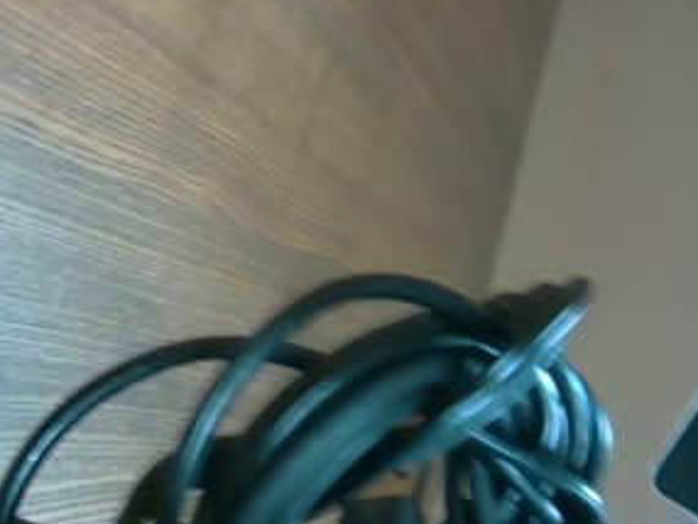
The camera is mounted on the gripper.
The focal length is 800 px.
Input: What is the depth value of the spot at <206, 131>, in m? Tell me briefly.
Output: It's roughly 0.331m from the lens.
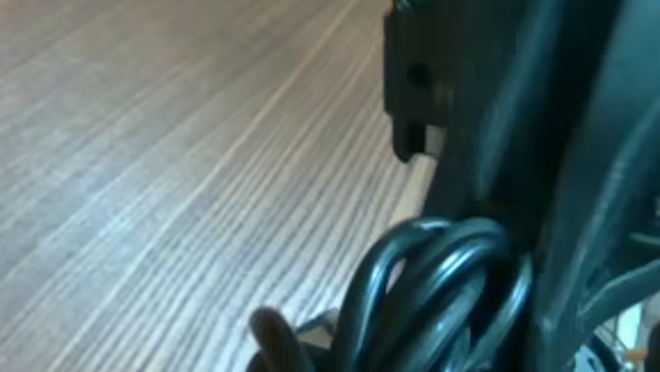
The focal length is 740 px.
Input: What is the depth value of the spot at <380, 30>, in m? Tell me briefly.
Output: It's roughly 0.552m from the lens.
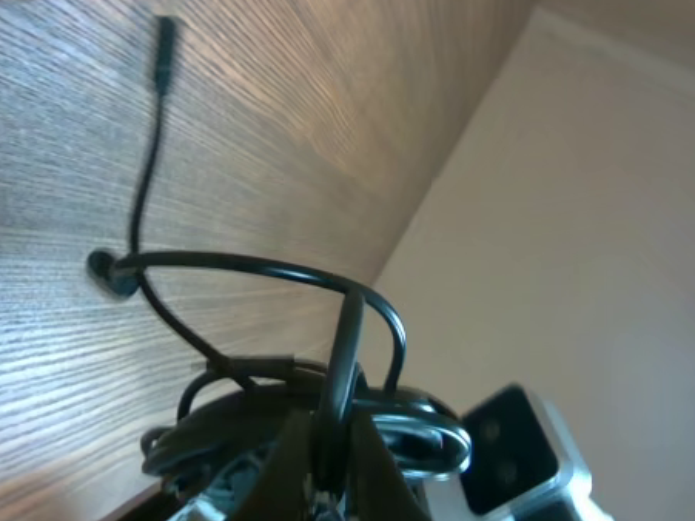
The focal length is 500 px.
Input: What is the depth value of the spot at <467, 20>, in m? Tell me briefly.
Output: It's roughly 0.502m from the lens.
